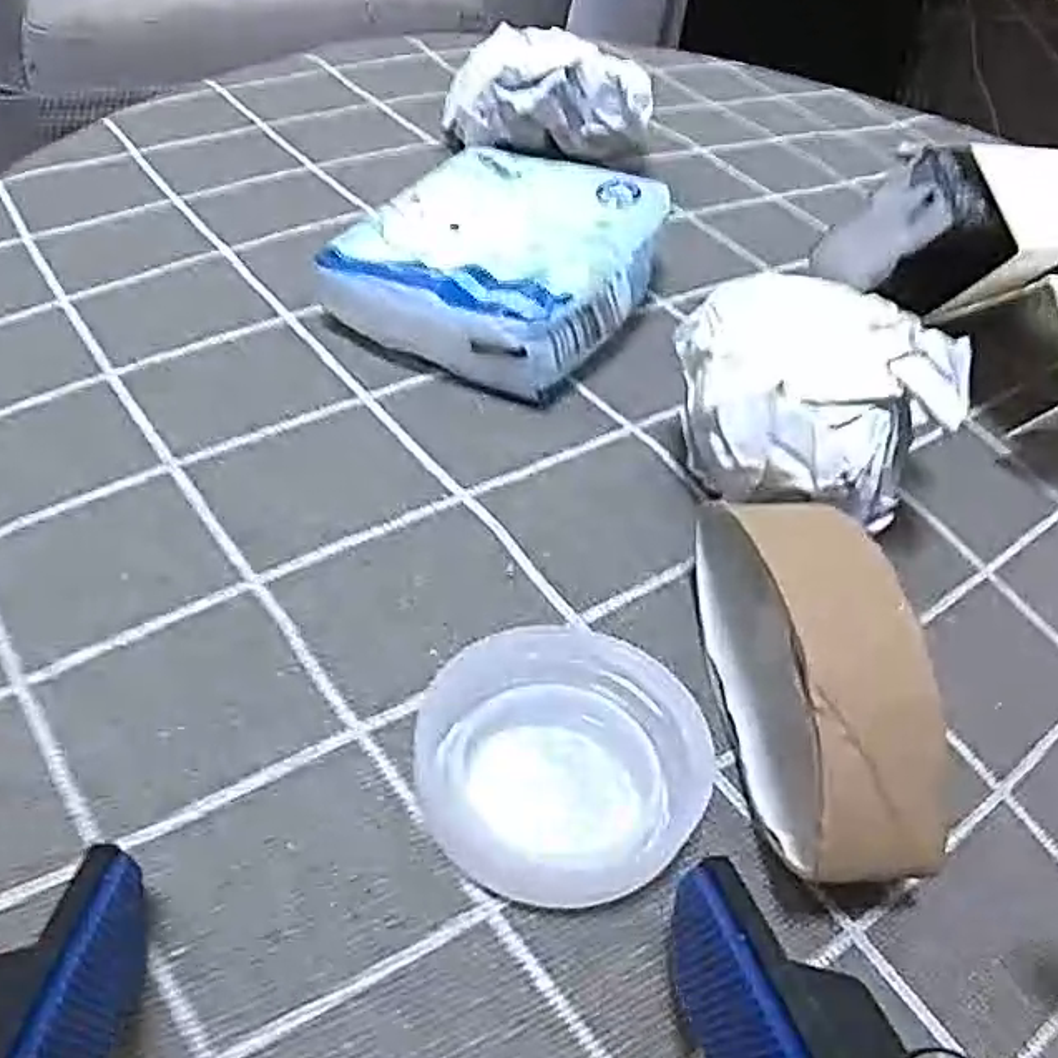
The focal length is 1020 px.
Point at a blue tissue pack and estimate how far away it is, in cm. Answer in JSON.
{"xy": [490, 273], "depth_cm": 19.6}
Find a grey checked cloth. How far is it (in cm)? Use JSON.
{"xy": [115, 538], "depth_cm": 16.7}
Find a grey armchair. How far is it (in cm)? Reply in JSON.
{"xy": [259, 14], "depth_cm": 87.8}
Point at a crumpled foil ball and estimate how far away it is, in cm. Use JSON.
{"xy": [809, 394], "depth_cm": 15.6}
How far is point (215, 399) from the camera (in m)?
0.192
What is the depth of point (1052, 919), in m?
0.128
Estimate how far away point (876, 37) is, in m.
1.364
